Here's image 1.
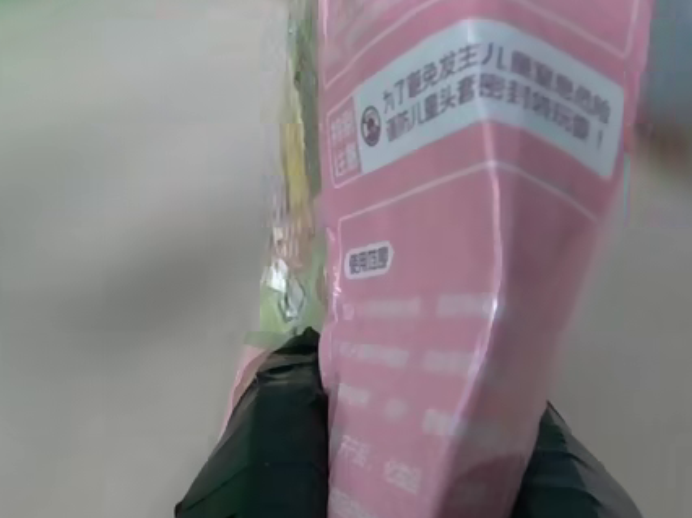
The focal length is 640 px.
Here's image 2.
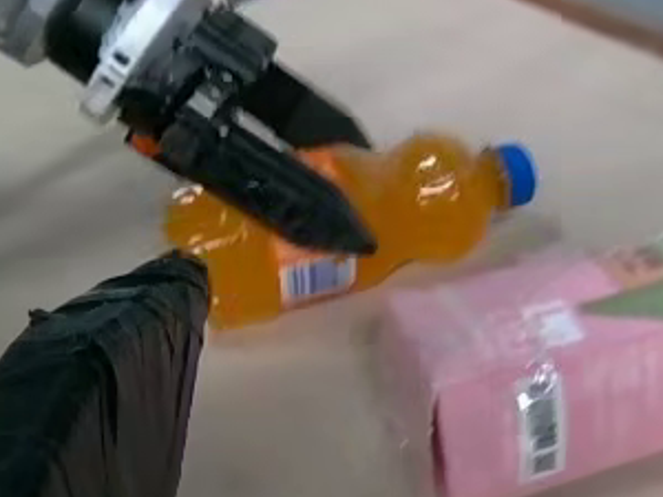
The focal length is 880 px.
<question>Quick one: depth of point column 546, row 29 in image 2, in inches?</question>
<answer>About 22.4 inches.</answer>
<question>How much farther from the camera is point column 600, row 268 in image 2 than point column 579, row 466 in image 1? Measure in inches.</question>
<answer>8.3 inches.</answer>
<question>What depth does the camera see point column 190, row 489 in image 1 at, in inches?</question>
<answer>About 2.4 inches.</answer>
